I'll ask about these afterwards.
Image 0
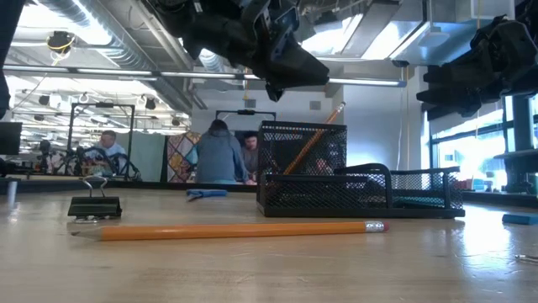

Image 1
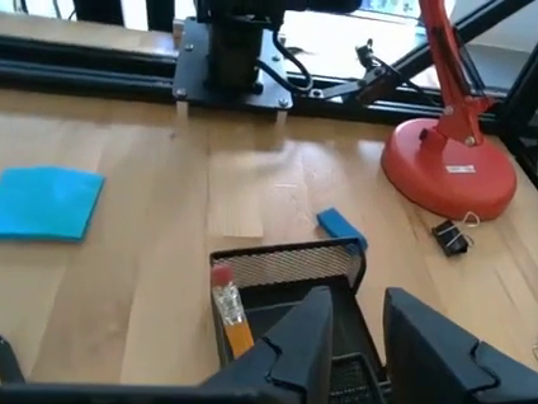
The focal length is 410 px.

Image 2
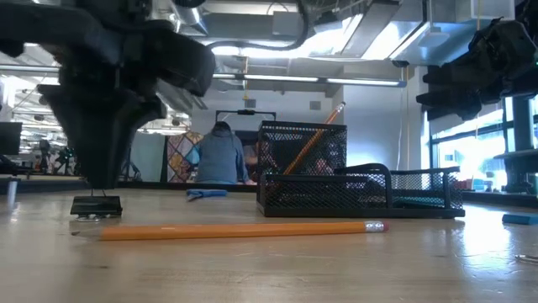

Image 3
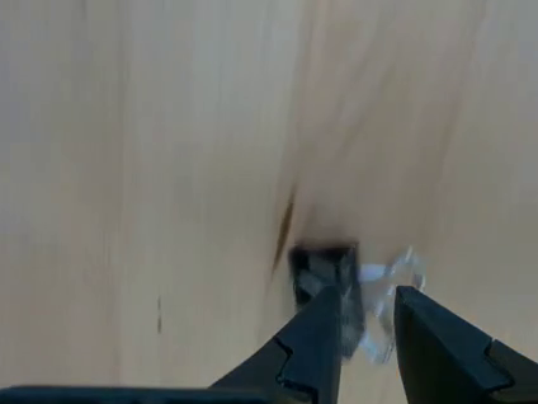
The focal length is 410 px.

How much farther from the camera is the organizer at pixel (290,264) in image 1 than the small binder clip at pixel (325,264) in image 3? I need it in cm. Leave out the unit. 16.1
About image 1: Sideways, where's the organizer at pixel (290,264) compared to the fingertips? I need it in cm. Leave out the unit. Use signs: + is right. -3.1
